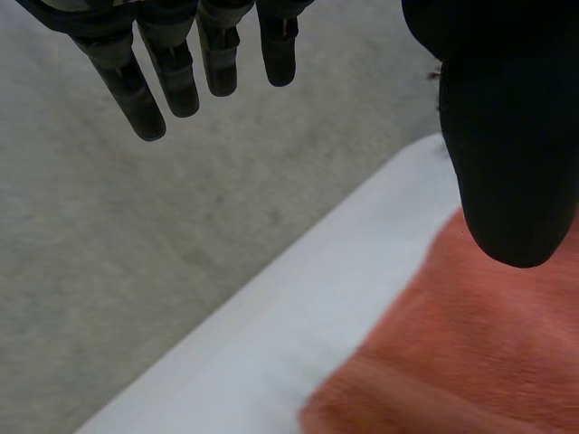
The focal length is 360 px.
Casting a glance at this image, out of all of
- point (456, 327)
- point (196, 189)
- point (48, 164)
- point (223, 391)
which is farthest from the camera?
point (196, 189)

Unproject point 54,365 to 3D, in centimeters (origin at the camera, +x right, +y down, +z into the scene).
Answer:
(-37.2, 23.1, 55.6)

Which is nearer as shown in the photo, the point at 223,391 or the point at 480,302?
the point at 480,302

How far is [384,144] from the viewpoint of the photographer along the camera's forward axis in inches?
35.62

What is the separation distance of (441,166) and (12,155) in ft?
2.300

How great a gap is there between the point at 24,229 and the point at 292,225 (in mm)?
473

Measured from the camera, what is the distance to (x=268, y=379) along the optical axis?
0.358 meters

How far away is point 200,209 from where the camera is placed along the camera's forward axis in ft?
2.231

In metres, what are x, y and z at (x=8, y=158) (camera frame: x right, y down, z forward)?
(-0.441, -0.096, 0.551)

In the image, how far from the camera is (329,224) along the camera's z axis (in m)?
0.721

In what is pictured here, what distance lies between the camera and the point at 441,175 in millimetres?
571

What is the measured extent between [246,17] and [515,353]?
2.572ft

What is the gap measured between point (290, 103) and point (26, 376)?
0.690 m

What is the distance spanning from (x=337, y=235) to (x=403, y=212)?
0.134 metres

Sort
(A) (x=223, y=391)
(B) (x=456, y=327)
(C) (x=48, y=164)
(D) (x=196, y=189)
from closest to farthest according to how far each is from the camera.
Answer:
(B) (x=456, y=327), (A) (x=223, y=391), (C) (x=48, y=164), (D) (x=196, y=189)

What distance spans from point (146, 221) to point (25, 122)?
0.242 metres

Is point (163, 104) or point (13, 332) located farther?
point (163, 104)

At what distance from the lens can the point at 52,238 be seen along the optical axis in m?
0.568

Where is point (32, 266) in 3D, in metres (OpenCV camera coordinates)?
(-0.406, 0.073, 0.553)

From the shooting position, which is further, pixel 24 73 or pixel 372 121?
pixel 372 121

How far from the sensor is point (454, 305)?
28.7 centimetres

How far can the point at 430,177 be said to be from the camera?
59.3cm

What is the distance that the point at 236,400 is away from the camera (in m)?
0.359
